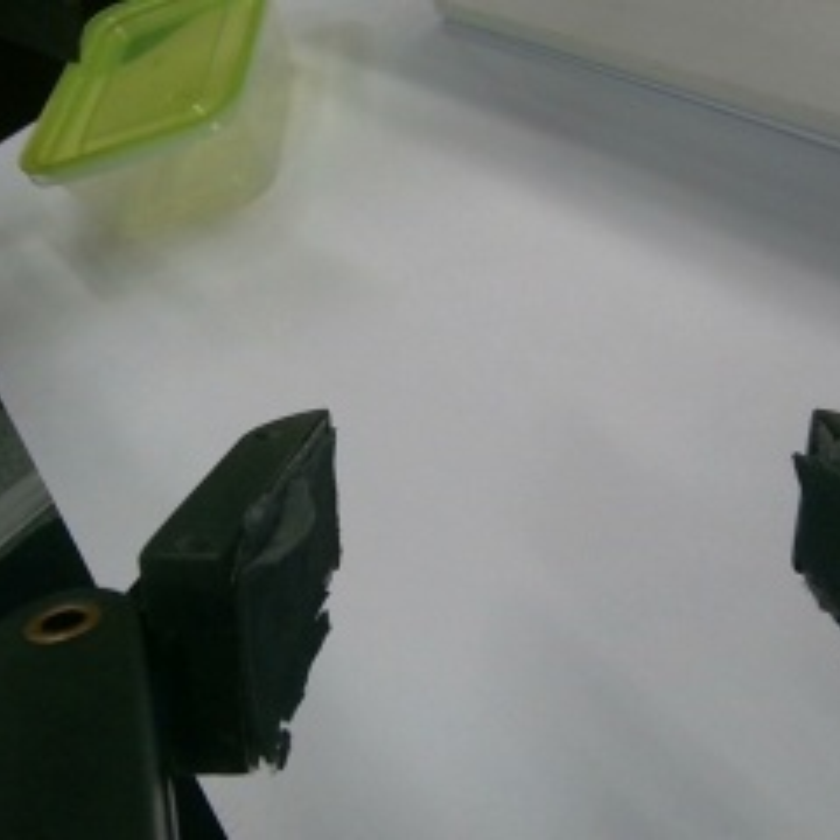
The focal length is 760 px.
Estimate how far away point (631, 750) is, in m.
0.178
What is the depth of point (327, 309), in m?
0.296
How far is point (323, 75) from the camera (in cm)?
40.1
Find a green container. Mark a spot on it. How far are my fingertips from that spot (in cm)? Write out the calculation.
Where the fingertips would meet: at (562, 463), depth ≈ 11.2 cm
Green container: at (162, 89), depth ≈ 36.5 cm
Forward = object depth − fingertip depth = 36.5 − 11.2 = 25.3 cm
Right of the fingertips ≈ -17.3 cm
Down from the fingertips ≈ -16.6 cm
Straight-line distance = √(forward² + right² + down²) = √(25.3² + (-17.3)² + (-16.6)²) = 34.9 cm
